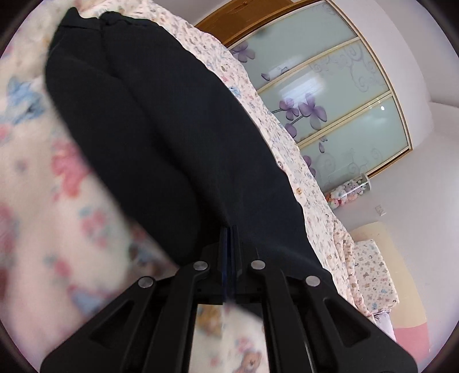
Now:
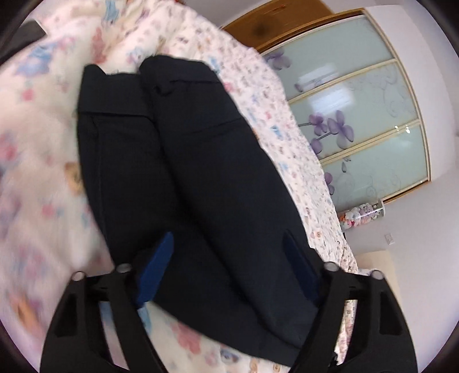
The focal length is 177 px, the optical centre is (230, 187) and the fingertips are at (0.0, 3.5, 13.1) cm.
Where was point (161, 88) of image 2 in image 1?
[109, 22]
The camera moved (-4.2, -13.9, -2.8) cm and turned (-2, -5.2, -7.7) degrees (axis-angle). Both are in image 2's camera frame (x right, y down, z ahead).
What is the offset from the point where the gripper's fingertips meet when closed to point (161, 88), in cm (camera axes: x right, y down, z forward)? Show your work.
Same point in image 1: (109, 22)
Lens distortion: too large to triangulate
Estimated depth ≈ 13.6 cm
Right of the camera ≈ -6.3 cm
Down from the camera ≈ -9.2 cm
From the fingertips = (right, down, depth) - fingertips = (-6.3, -9.2, 13.6) - (0.0, 3.5, 13.1) = (-6.3, -12.7, 0.5) cm
Between the fingers? no
